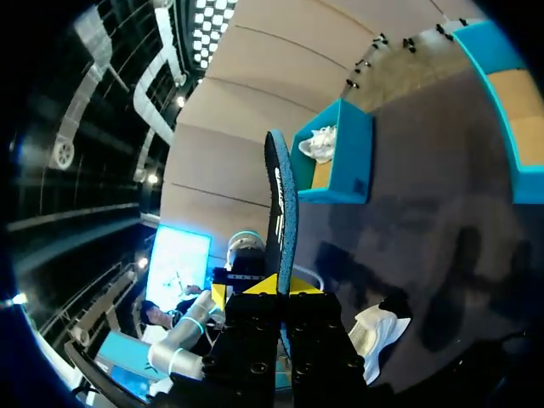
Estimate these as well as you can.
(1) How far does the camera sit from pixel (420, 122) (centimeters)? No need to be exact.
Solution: 32
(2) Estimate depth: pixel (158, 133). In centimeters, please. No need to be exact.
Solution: 413
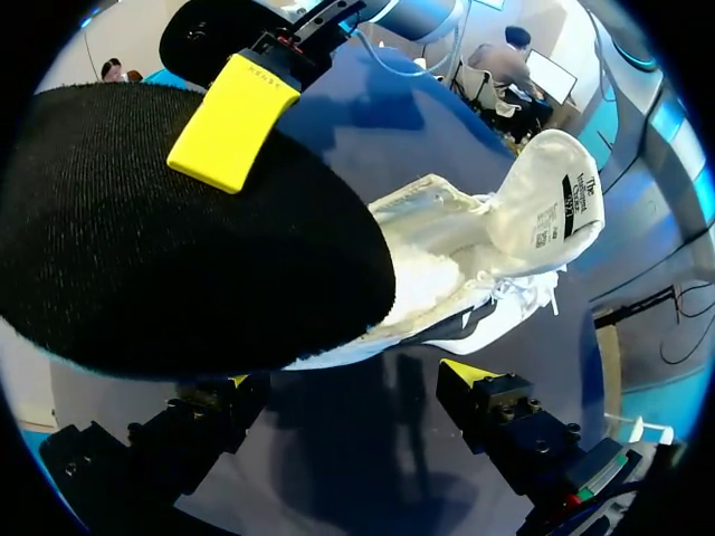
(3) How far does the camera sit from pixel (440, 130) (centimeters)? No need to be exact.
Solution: 32
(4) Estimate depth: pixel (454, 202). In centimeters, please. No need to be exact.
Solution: 12
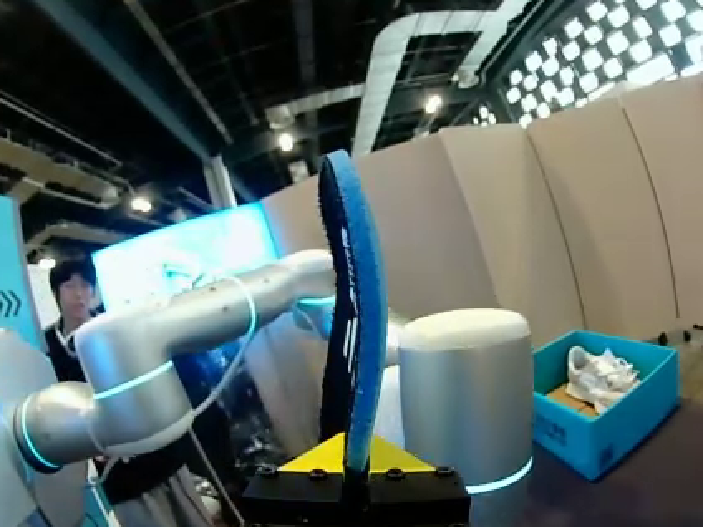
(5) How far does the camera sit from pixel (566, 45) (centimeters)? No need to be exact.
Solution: 378
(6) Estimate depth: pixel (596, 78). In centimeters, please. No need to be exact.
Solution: 351
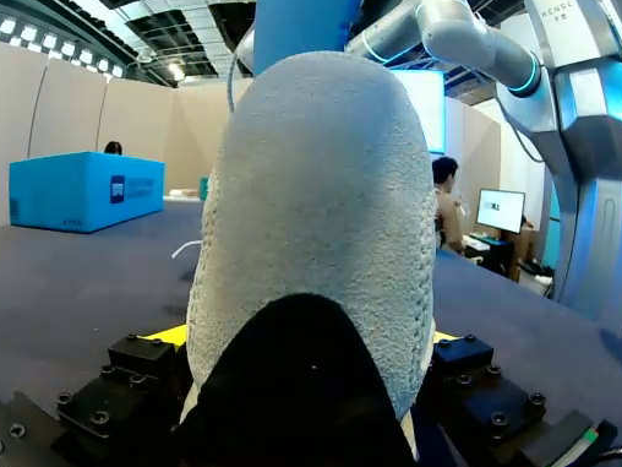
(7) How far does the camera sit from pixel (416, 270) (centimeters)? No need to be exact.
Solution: 6
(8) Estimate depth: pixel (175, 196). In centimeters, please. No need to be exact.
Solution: 171
